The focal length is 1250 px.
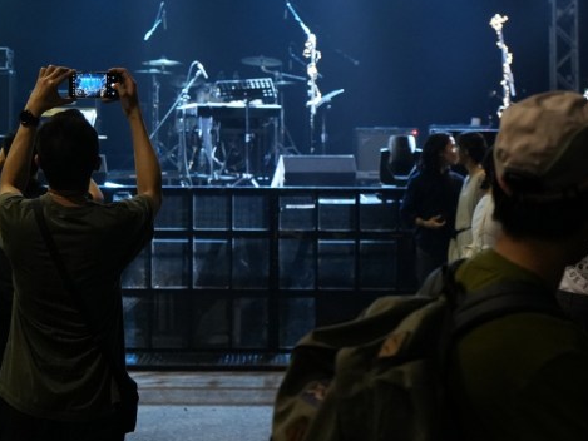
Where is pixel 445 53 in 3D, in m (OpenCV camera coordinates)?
(2.25, -2.49, 18.52)

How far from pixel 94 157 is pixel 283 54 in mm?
15113

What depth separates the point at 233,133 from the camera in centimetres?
1550

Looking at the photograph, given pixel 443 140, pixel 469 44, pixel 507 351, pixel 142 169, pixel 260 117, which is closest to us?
pixel 507 351

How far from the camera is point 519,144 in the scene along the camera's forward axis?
5.75 ft

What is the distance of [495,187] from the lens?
5.98 feet

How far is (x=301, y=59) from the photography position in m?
17.8

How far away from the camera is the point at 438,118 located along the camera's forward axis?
61.2 feet

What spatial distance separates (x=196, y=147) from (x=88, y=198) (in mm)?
11946

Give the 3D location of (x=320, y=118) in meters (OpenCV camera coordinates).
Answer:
(0.39, -1.51, 18.45)

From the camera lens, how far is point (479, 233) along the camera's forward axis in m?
5.28

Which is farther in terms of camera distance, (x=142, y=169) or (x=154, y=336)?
(x=154, y=336)

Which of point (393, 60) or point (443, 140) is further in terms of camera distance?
point (393, 60)

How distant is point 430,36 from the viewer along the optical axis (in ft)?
60.7

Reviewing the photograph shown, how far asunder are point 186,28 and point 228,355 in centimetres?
1041

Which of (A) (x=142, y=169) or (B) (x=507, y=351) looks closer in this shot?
(B) (x=507, y=351)

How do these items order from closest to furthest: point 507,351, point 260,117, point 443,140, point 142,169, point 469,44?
point 507,351 < point 142,169 < point 443,140 < point 260,117 < point 469,44

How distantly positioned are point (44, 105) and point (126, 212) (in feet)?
1.29

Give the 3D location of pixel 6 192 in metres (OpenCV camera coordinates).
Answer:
(-0.81, -0.08, 3.51)

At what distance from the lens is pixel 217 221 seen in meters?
8.86

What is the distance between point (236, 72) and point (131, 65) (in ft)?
5.11

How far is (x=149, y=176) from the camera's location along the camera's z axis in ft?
11.9

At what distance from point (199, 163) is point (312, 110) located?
1.60 metres
